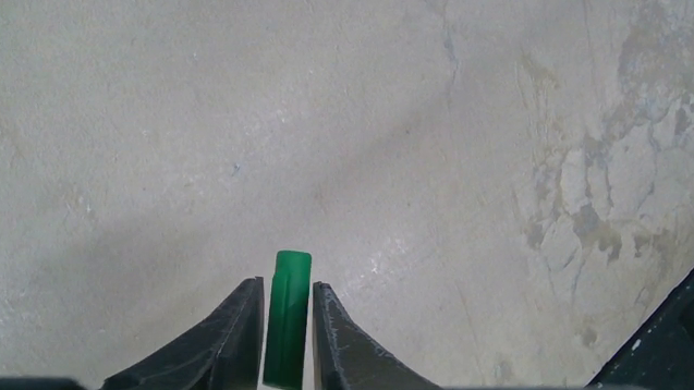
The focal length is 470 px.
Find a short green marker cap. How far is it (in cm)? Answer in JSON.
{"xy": [288, 320], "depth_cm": 13.3}
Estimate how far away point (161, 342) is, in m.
0.22
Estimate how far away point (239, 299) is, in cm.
12.6
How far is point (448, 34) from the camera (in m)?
0.28
